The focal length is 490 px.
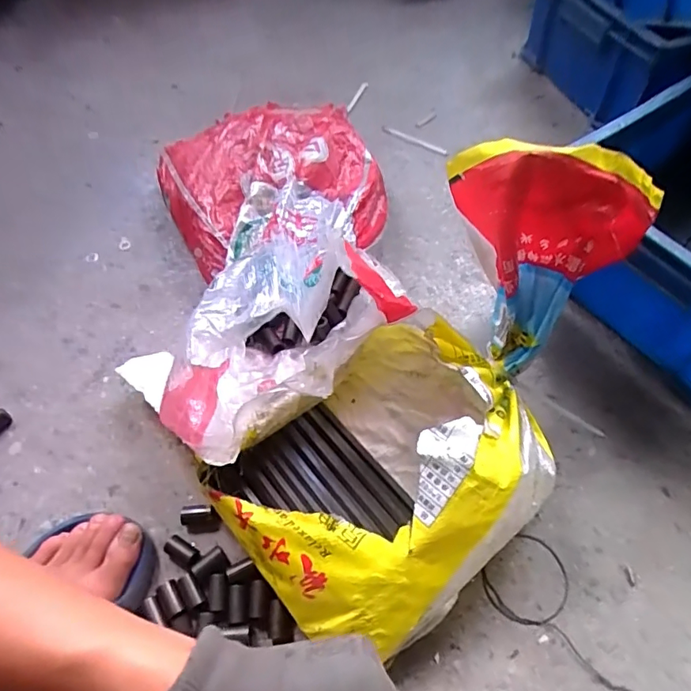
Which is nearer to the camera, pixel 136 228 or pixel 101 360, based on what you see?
pixel 101 360

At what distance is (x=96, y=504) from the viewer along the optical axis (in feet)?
1.62

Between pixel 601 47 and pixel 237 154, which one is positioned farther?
pixel 601 47

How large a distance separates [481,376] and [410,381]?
0.461 feet

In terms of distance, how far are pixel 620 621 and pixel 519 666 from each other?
0.10 meters

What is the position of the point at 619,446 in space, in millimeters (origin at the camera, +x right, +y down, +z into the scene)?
(279, 103, 503)

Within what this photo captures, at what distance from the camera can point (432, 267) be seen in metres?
0.64

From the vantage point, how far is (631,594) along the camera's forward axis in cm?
43.1

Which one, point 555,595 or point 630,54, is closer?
point 555,595

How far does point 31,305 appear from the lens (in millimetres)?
631

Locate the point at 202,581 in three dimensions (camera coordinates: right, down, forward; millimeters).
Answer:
(-129, 213, 447)

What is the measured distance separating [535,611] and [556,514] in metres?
0.09

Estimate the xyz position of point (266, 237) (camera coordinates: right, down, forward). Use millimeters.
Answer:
(-82, -113, 518)

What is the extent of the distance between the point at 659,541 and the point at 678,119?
506 mm

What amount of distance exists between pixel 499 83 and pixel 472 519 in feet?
2.53

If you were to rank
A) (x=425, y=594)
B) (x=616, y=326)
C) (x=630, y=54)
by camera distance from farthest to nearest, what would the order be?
(x=630, y=54)
(x=616, y=326)
(x=425, y=594)

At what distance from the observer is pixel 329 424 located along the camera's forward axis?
506 mm

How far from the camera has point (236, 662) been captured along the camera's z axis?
0.845ft

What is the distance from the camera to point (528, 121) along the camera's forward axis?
80.5 centimetres

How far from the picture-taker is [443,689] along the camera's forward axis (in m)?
0.40

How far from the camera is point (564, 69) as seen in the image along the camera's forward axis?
2.683ft

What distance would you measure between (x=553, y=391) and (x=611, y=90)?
497mm

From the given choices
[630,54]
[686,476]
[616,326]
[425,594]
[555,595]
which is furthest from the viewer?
[630,54]
